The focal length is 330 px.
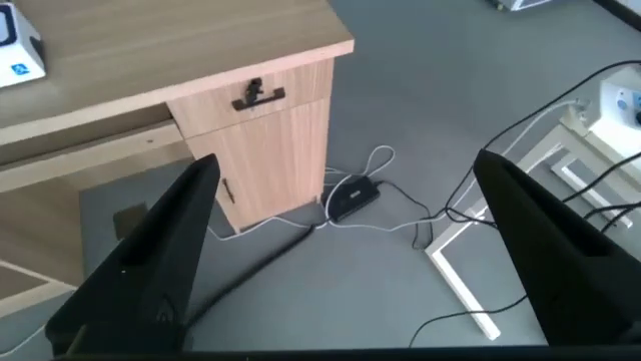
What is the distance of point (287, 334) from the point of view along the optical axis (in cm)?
102.7

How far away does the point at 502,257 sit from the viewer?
119.5cm

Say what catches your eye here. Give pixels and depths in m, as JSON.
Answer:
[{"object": "power box", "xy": [350, 197], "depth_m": 1.226}, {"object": "white barcode scanner", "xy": [20, 55], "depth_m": 0.488}]

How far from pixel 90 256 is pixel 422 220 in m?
1.137

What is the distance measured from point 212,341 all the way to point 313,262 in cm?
40.0

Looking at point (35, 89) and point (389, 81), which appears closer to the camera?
point (35, 89)

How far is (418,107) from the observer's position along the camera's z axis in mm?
1526

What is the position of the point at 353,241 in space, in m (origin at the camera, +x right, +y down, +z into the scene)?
(0.128, 0.232, 1.178)

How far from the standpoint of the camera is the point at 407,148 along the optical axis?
1.411 m

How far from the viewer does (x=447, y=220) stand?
1242mm

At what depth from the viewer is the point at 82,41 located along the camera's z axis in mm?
547

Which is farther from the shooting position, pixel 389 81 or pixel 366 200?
pixel 389 81

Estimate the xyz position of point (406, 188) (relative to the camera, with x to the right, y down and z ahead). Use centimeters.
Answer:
(35.8, 4.5, 131.8)

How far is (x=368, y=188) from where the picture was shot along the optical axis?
124.8 cm

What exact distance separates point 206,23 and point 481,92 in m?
1.436

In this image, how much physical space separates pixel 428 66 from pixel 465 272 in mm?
1029

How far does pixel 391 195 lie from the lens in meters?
1.279

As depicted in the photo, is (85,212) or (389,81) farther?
(389,81)
